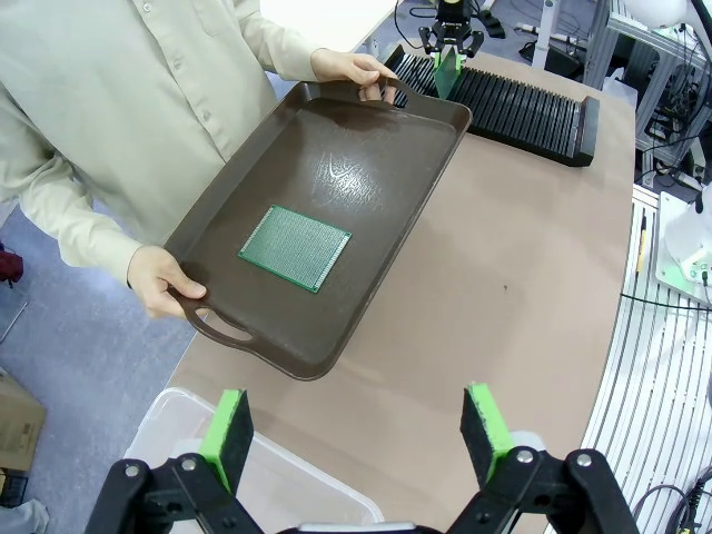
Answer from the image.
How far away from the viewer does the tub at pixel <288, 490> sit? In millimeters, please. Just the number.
488
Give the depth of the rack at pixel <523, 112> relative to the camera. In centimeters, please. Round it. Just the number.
70
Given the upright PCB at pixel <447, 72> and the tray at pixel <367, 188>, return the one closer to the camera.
tray
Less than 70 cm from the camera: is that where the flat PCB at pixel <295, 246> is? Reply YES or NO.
YES
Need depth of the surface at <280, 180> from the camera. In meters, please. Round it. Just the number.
0.54
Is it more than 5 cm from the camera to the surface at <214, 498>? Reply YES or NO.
YES
